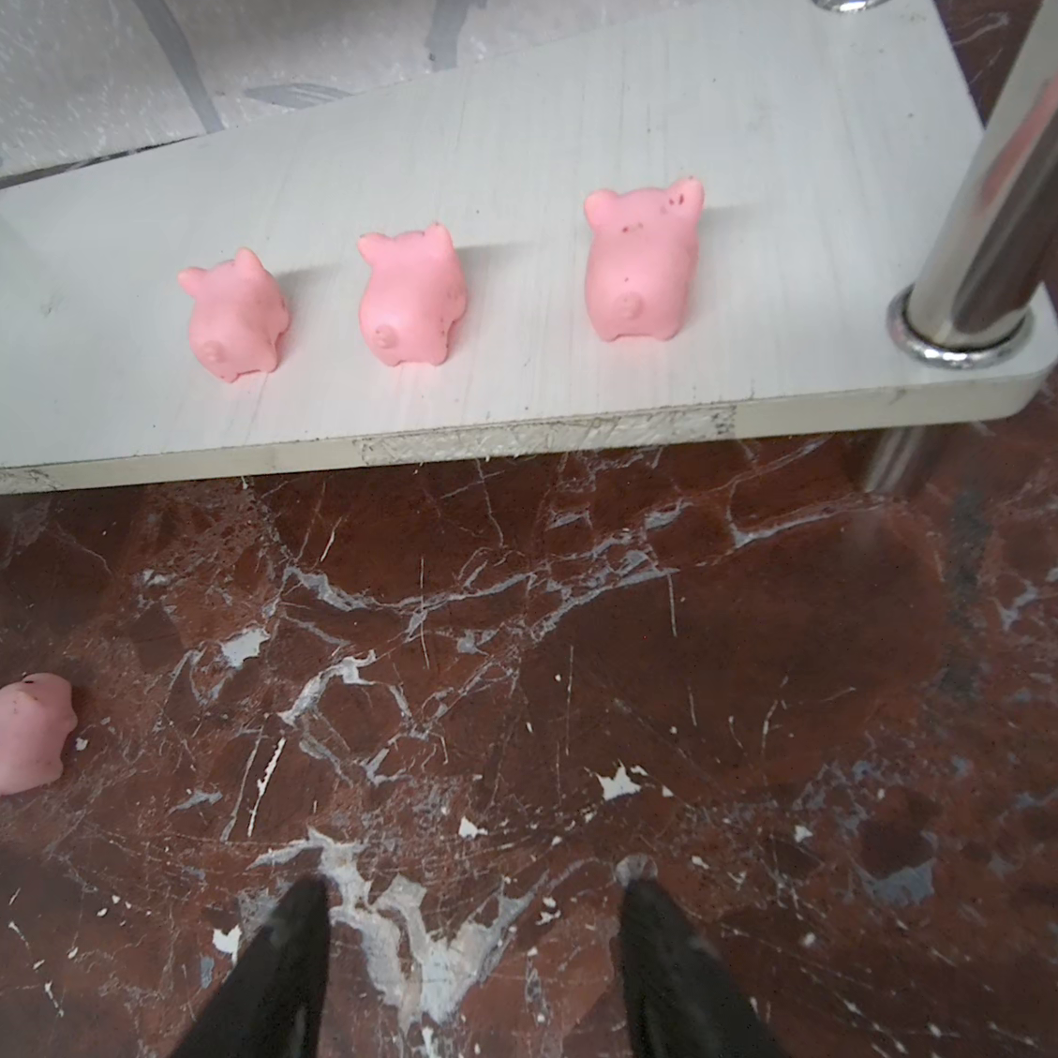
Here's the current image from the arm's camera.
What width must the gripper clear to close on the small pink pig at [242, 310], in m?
0.035
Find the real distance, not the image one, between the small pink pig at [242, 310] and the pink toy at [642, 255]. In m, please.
0.132
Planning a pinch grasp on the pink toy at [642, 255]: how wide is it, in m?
0.030
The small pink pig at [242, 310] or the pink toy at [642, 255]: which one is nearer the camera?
pink toy
